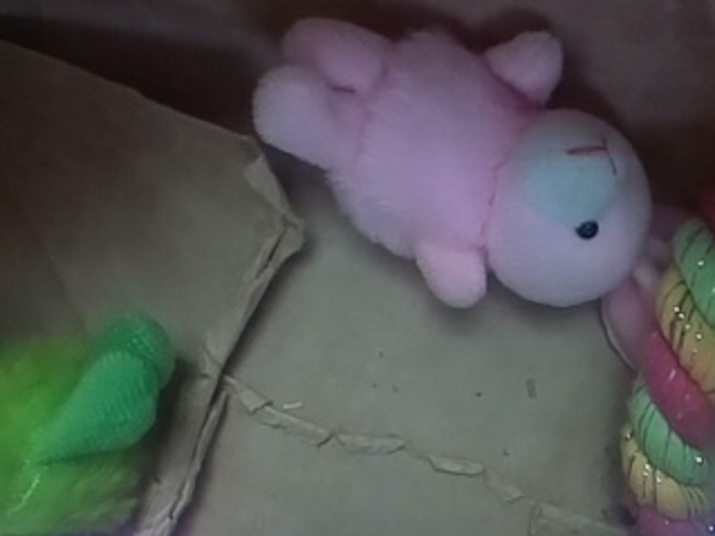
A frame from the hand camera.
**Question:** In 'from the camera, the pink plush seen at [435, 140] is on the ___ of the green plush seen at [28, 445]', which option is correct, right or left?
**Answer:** right

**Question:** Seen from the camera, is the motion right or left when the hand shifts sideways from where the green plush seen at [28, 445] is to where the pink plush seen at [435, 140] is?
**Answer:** right

